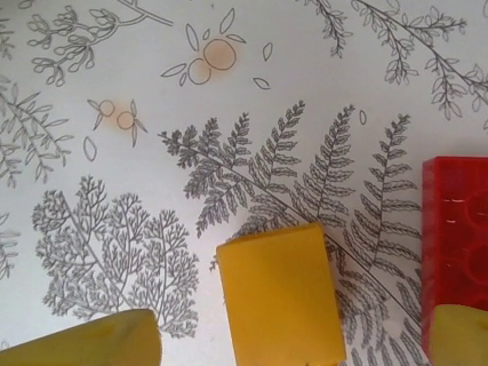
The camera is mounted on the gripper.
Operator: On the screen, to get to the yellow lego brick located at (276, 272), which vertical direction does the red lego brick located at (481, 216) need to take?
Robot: down
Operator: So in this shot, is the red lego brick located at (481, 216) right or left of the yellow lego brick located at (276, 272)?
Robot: right
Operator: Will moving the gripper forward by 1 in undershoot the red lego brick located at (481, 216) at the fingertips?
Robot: yes
